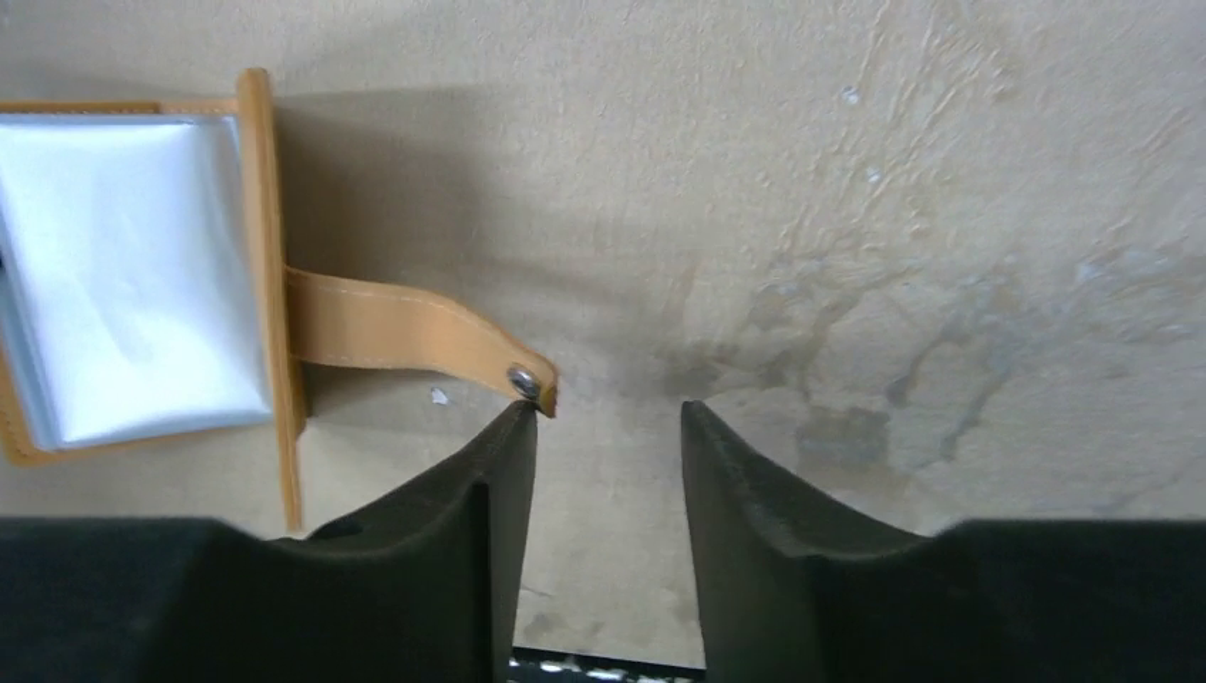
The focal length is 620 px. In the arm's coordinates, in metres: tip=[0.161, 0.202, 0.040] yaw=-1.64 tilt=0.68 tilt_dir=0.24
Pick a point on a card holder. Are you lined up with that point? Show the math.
Card holder: at (165, 320)
Spot straight below the gripper: (635, 377)
Error right in the image ≈ -0.135 m
Error up in the image ≈ 0.016 m
Image right, in the arm's axes = (cos(yaw), sin(yaw)) = (cos(-1.64), sin(-1.64)) = (-0.069, -0.998)
Image up, in the arm's axes = (-sin(yaw), cos(yaw)) = (0.998, -0.069)
Move = error right × image right + error up × image up = -0.135 × (-0.069, -0.998) + 0.016 × (0.998, -0.069) = (0.025, 0.134) m
Goal = tip + move = (0.161, 0.202) + (0.025, 0.134) = (0.186, 0.336) m
Distance to move = √(0.025² + 0.134²) = 0.136 m
Lined up (within 0.02 m)? 0.136 ≥ 0.02, so no
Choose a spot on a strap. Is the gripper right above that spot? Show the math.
Strap: at (361, 323)
Spot straight below the gripper: (635, 377)
Error right in the image ≈ -0.069 m
Error up in the image ≈ 0.018 m
Image right, in the arm's axes = (cos(yaw), sin(yaw)) = (cos(-1.64), sin(-1.64)) = (-0.069, -0.998)
Image up, in the arm's axes = (-sin(yaw), cos(yaw)) = (0.998, -0.069)
Move = error right × image right + error up × image up = -0.069 × (-0.069, -0.998) + 0.018 × (0.998, -0.069) = (0.023, 0.068) m
Goal = tip + move = (0.161, 0.202) + (0.023, 0.068) = (0.184, 0.270) m
Distance to move = √(0.023² + 0.068²) = 0.072 m
Lined up (within 0.02 m)? 0.072 ≥ 0.02, so no
